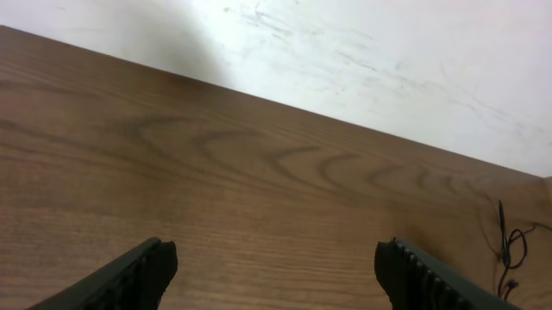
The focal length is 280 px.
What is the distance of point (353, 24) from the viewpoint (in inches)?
12.77

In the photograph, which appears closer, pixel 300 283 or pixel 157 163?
pixel 157 163

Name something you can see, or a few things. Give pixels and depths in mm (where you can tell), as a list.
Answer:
- white wall [389,59]: 376 mm
- black cables [509,250]

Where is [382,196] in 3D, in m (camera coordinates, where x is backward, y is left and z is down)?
(-0.513, -0.192, 0.076)

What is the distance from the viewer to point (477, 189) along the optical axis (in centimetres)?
65.8

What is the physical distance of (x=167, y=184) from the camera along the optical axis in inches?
13.99

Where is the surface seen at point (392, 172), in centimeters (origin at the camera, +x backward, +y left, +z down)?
(-54.6, -22.3, 3.4)

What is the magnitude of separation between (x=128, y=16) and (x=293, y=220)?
13.28 inches

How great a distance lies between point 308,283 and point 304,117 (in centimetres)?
26.7

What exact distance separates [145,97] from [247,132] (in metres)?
0.15

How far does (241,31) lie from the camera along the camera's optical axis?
1.104 ft

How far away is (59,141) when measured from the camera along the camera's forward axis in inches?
12.52

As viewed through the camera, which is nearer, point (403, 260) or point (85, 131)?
point (403, 260)

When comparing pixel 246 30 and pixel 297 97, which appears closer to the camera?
pixel 246 30

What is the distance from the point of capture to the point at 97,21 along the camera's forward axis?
0.33 metres

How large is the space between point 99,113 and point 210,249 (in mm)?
220

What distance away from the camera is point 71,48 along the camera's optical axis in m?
0.36

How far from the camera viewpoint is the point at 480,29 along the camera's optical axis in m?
0.33
